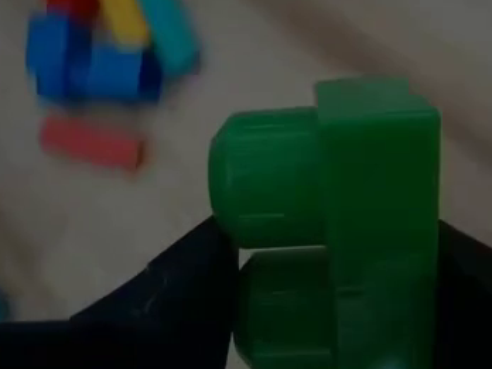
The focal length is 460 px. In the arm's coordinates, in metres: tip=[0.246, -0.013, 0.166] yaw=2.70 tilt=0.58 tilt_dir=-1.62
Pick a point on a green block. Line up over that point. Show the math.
Green block: at (365, 231)
Where the gripper would land: (321, 225)
Gap right in the picture ≈ 0.012 m
Gap up in the picture ≈ -0.001 m
Picture right, in the arm's axes = (cos(yaw), sin(yaw)) = (cos(2.70), sin(2.70)) = (-0.904, 0.427)
Picture up, in the arm's axes = (-sin(yaw), cos(yaw)) = (-0.427, -0.904)
Move = gap right * picture right + gap up * picture up = 0.012 * (-0.904, 0.427) + (-0.001) * (-0.427, -0.904) = (-0.010, 0.006) m
Goal = tip + move = (0.246, -0.013) + (-0.010, 0.006) = (0.236, -0.007) m
Length of the move = sqrt((-0.010)^2 + 0.006^2) = 0.012 m
Lined up before moving (within 0.02 m)? 0.012 < 0.02, so yes
